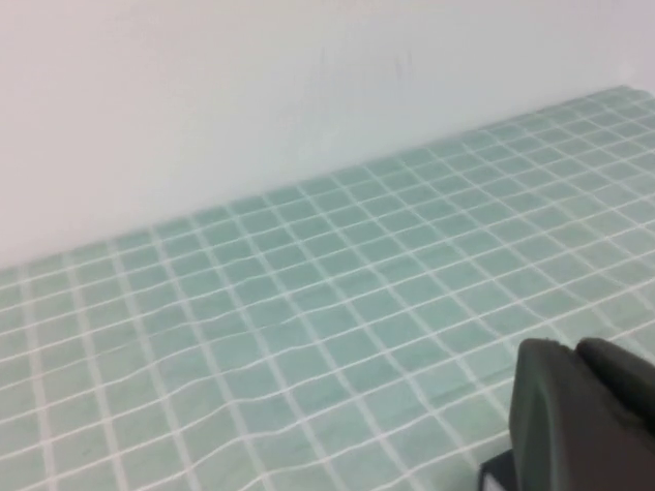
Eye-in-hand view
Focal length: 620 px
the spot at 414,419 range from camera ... 47.2 cm.
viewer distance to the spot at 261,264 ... 64.9 cm.
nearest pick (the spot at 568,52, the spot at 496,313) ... The spot at 496,313.
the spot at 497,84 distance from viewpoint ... 84.3 cm.
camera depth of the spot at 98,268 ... 66.7 cm.
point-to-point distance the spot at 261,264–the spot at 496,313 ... 24.1 cm.
